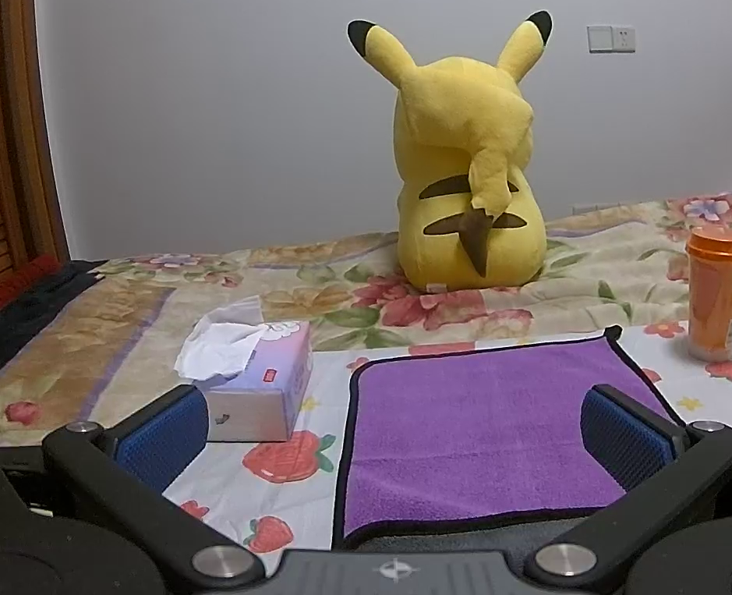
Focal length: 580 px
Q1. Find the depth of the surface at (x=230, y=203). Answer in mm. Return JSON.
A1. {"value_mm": 1912}

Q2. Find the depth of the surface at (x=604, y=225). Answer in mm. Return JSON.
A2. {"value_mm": 1079}

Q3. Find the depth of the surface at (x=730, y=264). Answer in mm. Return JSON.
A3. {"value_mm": 498}

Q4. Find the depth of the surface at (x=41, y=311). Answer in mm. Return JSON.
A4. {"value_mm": 820}

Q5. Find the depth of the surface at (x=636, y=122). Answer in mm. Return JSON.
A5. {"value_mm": 1768}

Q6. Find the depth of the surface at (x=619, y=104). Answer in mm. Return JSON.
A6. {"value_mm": 1750}

